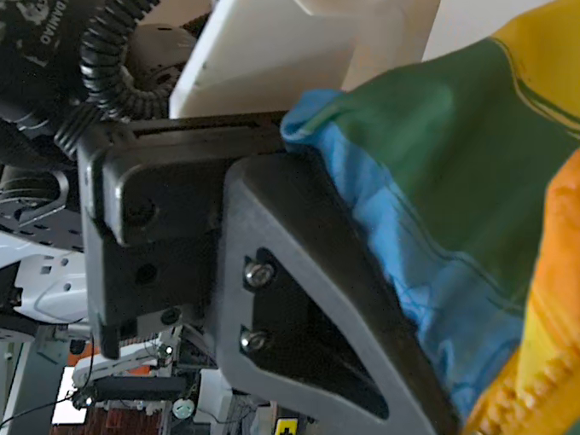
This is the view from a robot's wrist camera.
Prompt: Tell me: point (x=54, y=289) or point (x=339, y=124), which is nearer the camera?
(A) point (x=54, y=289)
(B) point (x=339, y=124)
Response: B

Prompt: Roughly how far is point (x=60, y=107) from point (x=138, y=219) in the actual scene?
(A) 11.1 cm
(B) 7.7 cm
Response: B

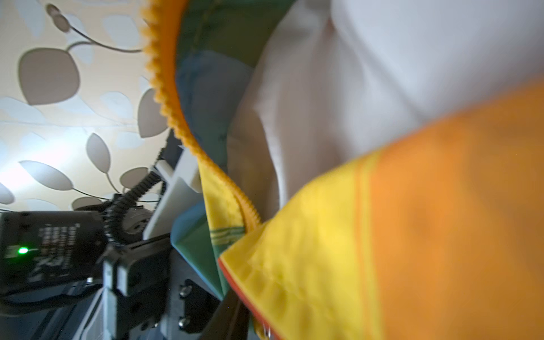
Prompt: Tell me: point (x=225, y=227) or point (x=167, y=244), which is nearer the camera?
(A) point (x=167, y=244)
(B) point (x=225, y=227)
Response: B

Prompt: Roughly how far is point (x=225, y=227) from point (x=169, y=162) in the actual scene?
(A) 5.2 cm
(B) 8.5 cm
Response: B

